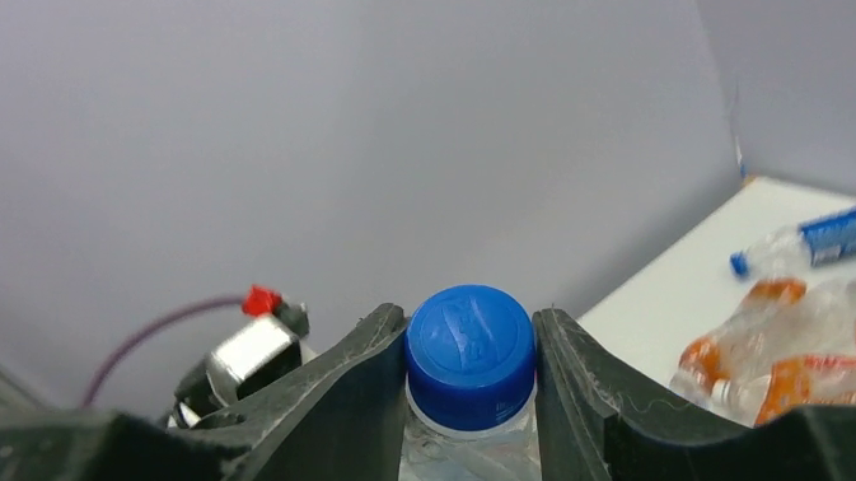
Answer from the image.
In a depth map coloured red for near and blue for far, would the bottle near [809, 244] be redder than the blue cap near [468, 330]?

No.

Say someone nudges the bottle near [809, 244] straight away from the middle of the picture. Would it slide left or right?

Right.

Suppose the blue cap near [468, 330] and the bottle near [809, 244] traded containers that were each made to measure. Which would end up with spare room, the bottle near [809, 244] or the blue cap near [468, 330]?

The blue cap.

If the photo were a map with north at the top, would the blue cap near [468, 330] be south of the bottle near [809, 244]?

Yes.

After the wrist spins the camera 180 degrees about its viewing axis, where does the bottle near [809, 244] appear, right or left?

Left.

